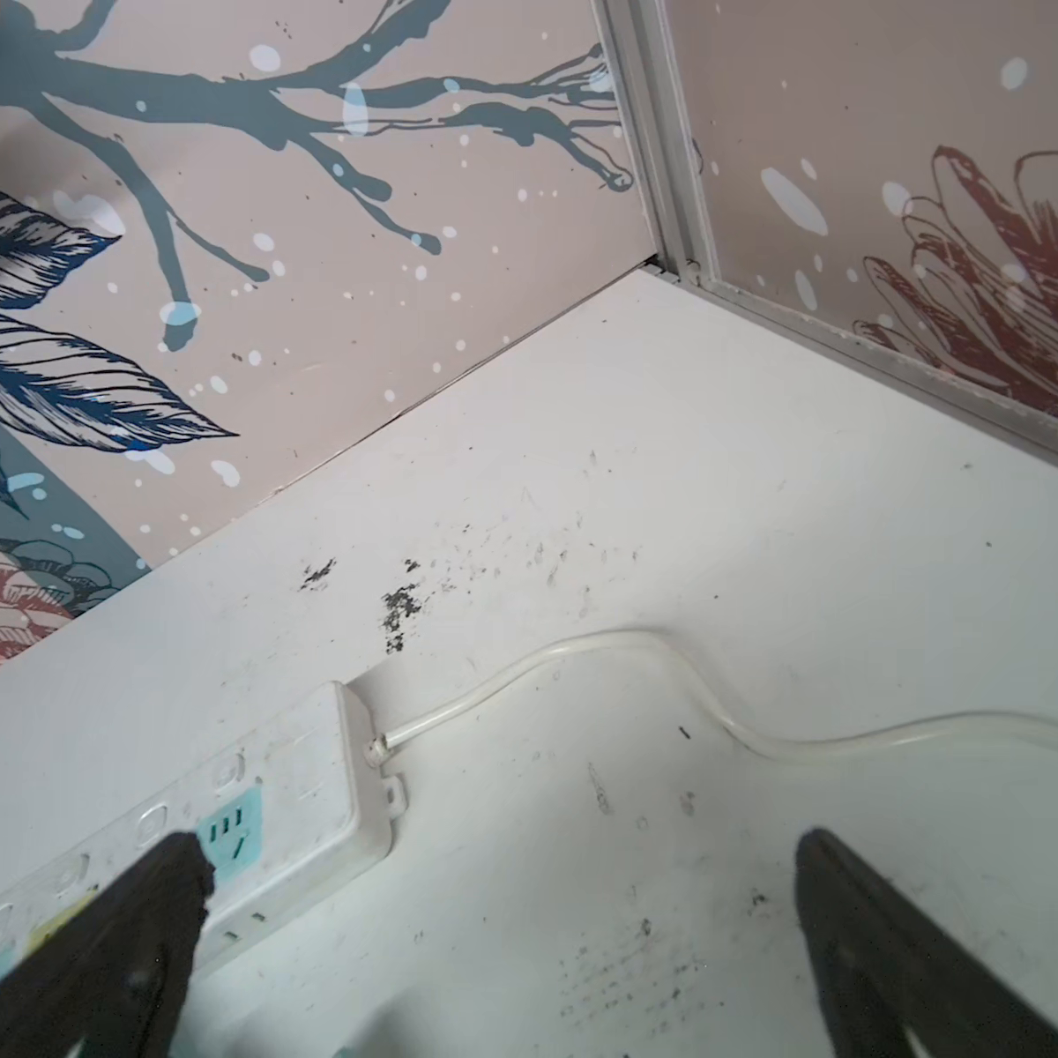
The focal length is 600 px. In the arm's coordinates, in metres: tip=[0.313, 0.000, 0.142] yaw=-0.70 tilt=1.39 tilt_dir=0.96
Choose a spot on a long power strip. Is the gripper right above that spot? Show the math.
Long power strip: pixel (297, 816)
Going straight down, the gripper lands at: (687, 1056)
Gap right in the image ≈ -0.132 m
Gap up in the image ≈ 0.077 m
Image right, in the arm's axes = (cos(yaw), sin(yaw)) = (cos(-0.70), sin(-0.70)) = (0.765, -0.644)
Image up, in the arm's axes = (-sin(yaw), cos(yaw)) = (0.644, 0.765)
Move = gap right × image right + gap up × image up = -0.132 × (0.765, -0.644) + 0.077 × (0.644, 0.765) = (-0.051, 0.144) m
Goal = tip + move = (0.313, 0.000) + (-0.051, 0.144) = (0.262, 0.144) m
Distance to move = √((-0.051)² + 0.144²) = 0.153 m
Lined up (within 0.02 m)? 0.153 ≥ 0.02, so no
